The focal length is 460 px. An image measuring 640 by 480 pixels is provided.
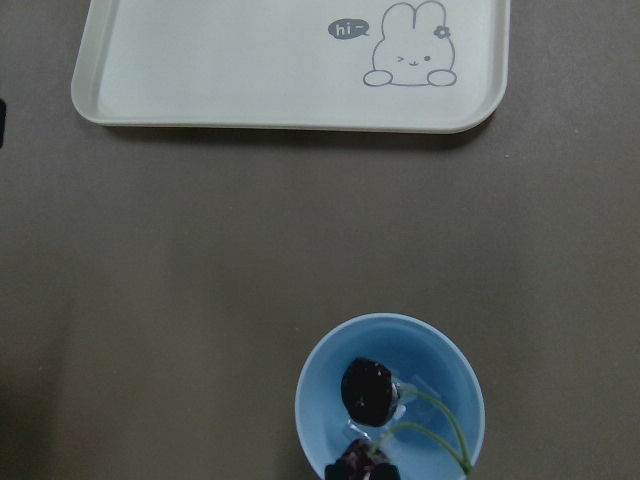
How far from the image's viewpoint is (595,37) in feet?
0.935

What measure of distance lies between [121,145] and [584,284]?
319mm

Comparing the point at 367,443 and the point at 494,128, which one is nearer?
the point at 367,443

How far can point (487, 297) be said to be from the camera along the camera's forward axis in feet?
0.878

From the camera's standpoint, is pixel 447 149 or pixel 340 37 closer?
pixel 447 149

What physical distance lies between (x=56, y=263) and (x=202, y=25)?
204 millimetres

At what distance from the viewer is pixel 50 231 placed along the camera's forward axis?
13.25 inches

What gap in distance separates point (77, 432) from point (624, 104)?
398 mm

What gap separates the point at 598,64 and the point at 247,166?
0.229 meters

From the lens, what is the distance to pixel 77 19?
0.372 meters

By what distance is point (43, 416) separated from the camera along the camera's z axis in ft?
1.011

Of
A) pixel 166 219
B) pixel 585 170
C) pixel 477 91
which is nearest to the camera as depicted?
pixel 585 170

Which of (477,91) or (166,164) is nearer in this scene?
(477,91)

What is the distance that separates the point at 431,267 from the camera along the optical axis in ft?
0.910

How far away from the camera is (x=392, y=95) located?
30.3 cm

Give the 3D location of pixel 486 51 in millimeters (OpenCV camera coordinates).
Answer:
(106, -120, 296)

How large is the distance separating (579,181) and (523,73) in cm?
7.7

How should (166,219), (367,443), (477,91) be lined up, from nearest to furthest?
(367,443)
(477,91)
(166,219)

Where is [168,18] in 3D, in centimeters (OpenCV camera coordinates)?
(-11.7, -16.8, 35.3)

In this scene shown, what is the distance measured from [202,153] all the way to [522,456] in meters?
0.271

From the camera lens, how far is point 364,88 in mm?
308

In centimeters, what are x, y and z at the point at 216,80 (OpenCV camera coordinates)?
(-7.5, -11.4, 33.3)

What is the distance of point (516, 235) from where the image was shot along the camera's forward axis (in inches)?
10.68
